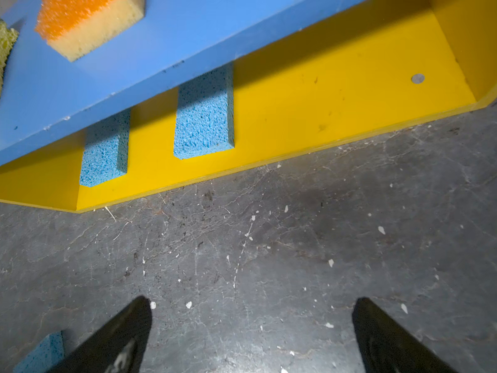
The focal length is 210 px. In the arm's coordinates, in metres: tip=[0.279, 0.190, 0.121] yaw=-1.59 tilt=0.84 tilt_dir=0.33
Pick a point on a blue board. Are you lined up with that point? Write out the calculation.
Blue board: pixel (59, 95)
Going straight down, the gripper lands at: (299, 282)
Offset right in the picture ≈ -0.133 m
Offset up in the picture ≈ 0.119 m
Picture right, in the arm's axes = (cos(yaw), sin(yaw)) = (cos(-1.59), sin(-1.59)) = (-0.019, -1.000)
Picture up, in the arm's axes = (-sin(yaw), cos(yaw)) = (1.000, -0.019)
Move = offset right × picture right + offset up × picture up = -0.133 × (-0.019, -1.000) + 0.119 × (1.000, -0.019) = (0.122, 0.131) m
Target = tip + move = (0.279, 0.190) + (0.122, 0.131) = (0.401, 0.321) m
Distance to move = √(0.122² + 0.131²) = 0.179 m
Lined up (within 0.02 m)? 0.179 ≥ 0.02, so no
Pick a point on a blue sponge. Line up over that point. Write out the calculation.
Blue sponge: pixel (204, 106)
Going straight down, the gripper lands at: (299, 282)
Offset right in the picture ≈ -0.097 m
Offset up in the picture ≈ 0.182 m
Picture right, in the arm's axes = (cos(yaw), sin(yaw)) = (cos(-1.59), sin(-1.59)) = (-0.019, -1.000)
Picture up, in the arm's axes = (-sin(yaw), cos(yaw)) = (1.000, -0.019)
Move = offset right × picture right + offset up × picture up = -0.097 × (-0.019, -1.000) + 0.182 × (1.000, -0.019) = (0.184, 0.094) m
Target = tip + move = (0.279, 0.190) + (0.184, 0.094) = (0.463, 0.284) m
Distance to move = √(0.184² + 0.094²) = 0.207 m
Lined up to begin with (within 0.02 m)? 0.207 ≥ 0.02, so no
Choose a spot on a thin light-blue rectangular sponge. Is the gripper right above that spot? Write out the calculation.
Thin light-blue rectangular sponge: pixel (47, 354)
Going straight down, the gripper lands at: (299, 282)
Offset right in the picture ≈ -0.325 m
Offset up in the picture ≈ -0.091 m
Picture right, in the arm's axes = (cos(yaw), sin(yaw)) = (cos(-1.59), sin(-1.59)) = (-0.019, -1.000)
Picture up, in the arm's axes = (-sin(yaw), cos(yaw)) = (1.000, -0.019)
Move = offset right × picture right + offset up × picture up = -0.325 × (-0.019, -1.000) + (-0.091) × (1.000, -0.019) = (-0.085, 0.327) m
Target = tip + move = (0.279, 0.190) + (-0.085, 0.327) = (0.194, 0.517) m
Distance to move = √((-0.085)² + 0.327²) = 0.338 m
Lined up (within 0.02 m)? 0.338 ≥ 0.02, so no
